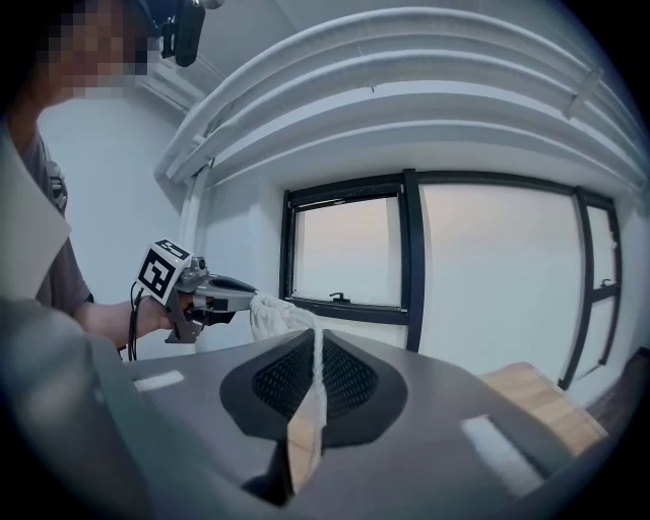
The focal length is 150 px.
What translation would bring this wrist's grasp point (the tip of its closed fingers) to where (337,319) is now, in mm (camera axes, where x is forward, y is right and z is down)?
(900, 120, 375)

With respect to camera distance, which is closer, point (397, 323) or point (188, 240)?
point (397, 323)

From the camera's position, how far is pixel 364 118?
67.2cm

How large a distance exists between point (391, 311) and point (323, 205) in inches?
32.97

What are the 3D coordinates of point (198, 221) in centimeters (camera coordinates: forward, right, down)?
(115.9, -110.5, -31.6)

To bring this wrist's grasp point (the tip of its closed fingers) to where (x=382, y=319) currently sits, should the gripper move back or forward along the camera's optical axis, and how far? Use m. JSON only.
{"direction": "forward", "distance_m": 0.752}

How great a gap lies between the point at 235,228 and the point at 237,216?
85mm

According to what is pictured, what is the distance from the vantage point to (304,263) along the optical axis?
1.16 meters

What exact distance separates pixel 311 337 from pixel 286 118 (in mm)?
1056

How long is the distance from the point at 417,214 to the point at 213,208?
160.5 cm

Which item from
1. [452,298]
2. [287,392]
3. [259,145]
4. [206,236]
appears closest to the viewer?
[287,392]

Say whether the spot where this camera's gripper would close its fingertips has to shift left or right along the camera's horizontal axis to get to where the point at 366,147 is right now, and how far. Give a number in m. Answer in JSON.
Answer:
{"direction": "right", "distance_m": 0.237}

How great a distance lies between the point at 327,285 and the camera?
3.511ft

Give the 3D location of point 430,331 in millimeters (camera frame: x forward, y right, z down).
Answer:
(758, 653, 448)

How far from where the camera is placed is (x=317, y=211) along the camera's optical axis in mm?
1127

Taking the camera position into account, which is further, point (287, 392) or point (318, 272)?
point (318, 272)

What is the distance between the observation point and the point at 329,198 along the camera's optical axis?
103.0 centimetres

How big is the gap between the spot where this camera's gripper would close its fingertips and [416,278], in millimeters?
835

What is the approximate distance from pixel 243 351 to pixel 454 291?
1061mm

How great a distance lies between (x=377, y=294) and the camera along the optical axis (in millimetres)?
929

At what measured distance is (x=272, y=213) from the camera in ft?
3.48

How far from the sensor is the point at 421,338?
77.1 cm

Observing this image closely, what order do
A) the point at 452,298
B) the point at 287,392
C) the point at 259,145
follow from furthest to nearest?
1. the point at 259,145
2. the point at 452,298
3. the point at 287,392

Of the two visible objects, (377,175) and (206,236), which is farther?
(206,236)

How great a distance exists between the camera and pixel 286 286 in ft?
3.72

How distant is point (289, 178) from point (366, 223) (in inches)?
23.86

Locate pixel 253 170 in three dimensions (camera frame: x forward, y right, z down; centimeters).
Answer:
(101.0, -50.6, -65.0)
